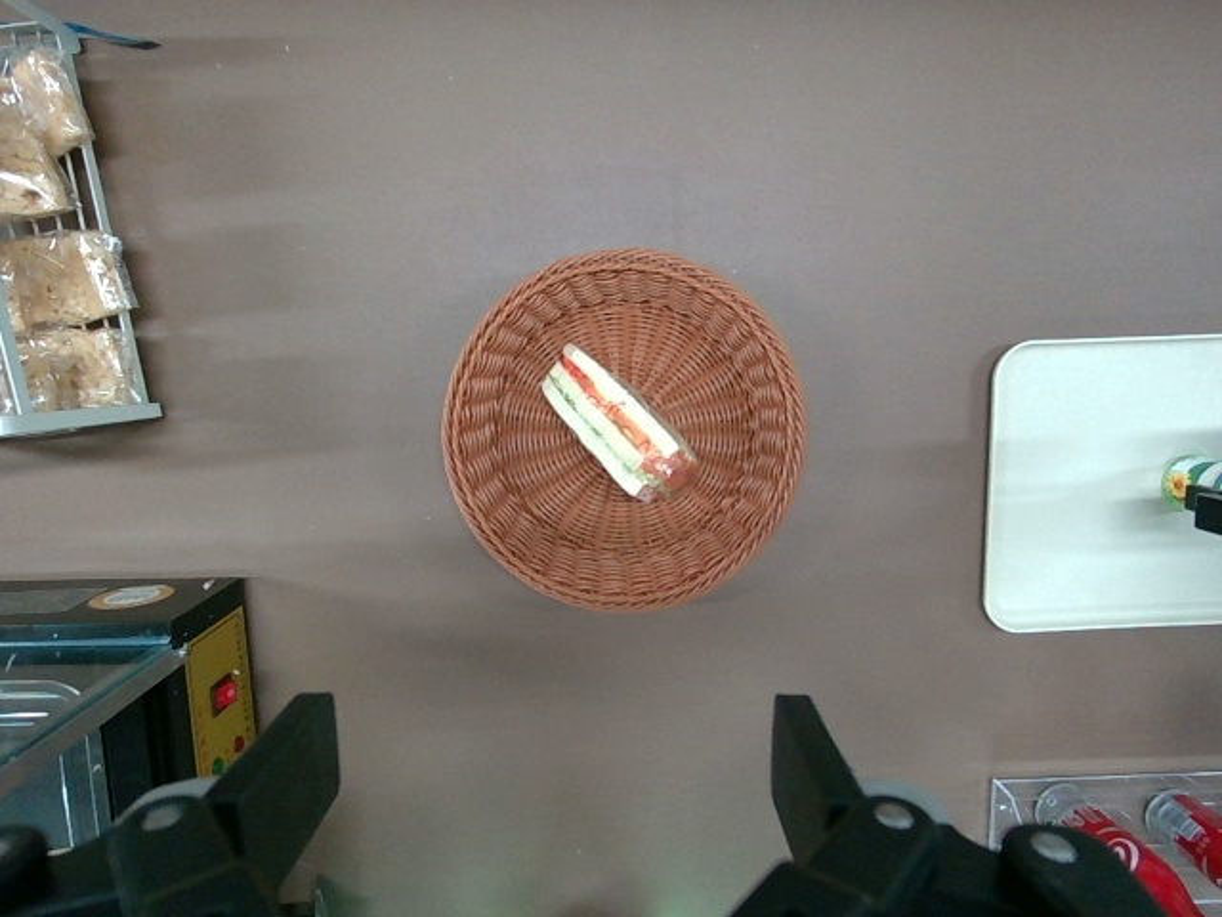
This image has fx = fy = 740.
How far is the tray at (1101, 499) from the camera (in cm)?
65.3
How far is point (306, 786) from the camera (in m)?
0.128
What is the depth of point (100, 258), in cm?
55.1
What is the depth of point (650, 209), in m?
0.597
